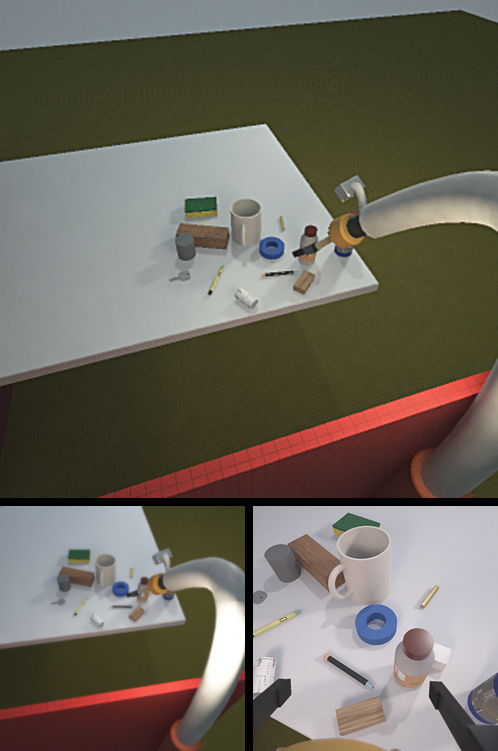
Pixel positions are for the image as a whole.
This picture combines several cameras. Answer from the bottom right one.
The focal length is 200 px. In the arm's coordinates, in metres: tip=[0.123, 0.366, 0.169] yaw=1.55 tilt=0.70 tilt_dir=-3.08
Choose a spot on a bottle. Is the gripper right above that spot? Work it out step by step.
Bottle: pixel (414, 659)
Where the gripper would land if lowered straight down: (371, 710)
Gap right in the picture ≈ 0.046 m
Gap up in the picture ≈ 0.035 m
Picture right, in the arm's axes = (cos(yaw), sin(yaw)) = (cos(1.55), sin(1.55)) = (0.021, 1.000)
Picture up, in the arm's axes = (-sin(yaw), cos(yaw)) = (-1.000, 0.021)
Move = gap right * picture right + gap up * picture up = 0.046 * (0.021, 1.000) + 0.035 * (-1.000, 0.021) = (-0.034, 0.047) m
Goal = tip + move = (0.123, 0.366) + (-0.034, 0.047) = (0.089, 0.413) m
Length of the move = sqrt((-0.034)^2 + 0.047^2) = 0.058 m
Lined up (within 0.02 m)? 0.058 >= 0.02, so no
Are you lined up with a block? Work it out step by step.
Block: pixel (360, 716)
Where the gripper would land if lowered straight down: (371, 710)
Gap right in the picture ≈ -0.014 m
Gap up in the picture ≈ -0.006 m
Picture right, in the arm's axes = (cos(yaw), sin(yaw)) = (cos(1.55), sin(1.55)) = (0.021, 1.000)
Picture up, in the arm's axes = (-sin(yaw), cos(yaw)) = (-1.000, 0.021)
Move = gap right * picture right + gap up * picture up = -0.014 * (0.021, 1.000) + (-0.006) * (-1.000, 0.021) = (0.006, -0.014) m
Goal = tip + move = (0.123, 0.366) + (0.006, -0.014) = (0.129, 0.352) m
Length of the move = sqrt(0.006^2 + (-0.014)^2) = 0.015 m
Lined up (within 0.02 m)? 0.015 < 0.02, so yes
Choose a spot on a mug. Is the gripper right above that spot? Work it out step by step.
Mug: pixel (364, 572)
Where the gripper would land if lowered straight down: (371, 710)
Gap right in the picture ≈ -0.012 m
Gap up in the picture ≈ 0.179 m
Picture right, in the arm's axes = (cos(yaw), sin(yaw)) = (cos(1.55), sin(1.55)) = (0.021, 1.000)
Picture up, in the arm's axes = (-sin(yaw), cos(yaw)) = (-1.000, 0.021)
Move = gap right * picture right + gap up * picture up = -0.012 * (0.021, 1.000) + 0.179 * (-1.000, 0.021) = (-0.179, -0.008) m
Goal = tip + move = (0.123, 0.366) + (-0.179, -0.008) = (-0.056, 0.358) m
Length of the move = sqrt((-0.179)^2 + (-0.008)^2) = 0.179 m
Lined up (within 0.02 m)? 0.179 >= 0.02, so no
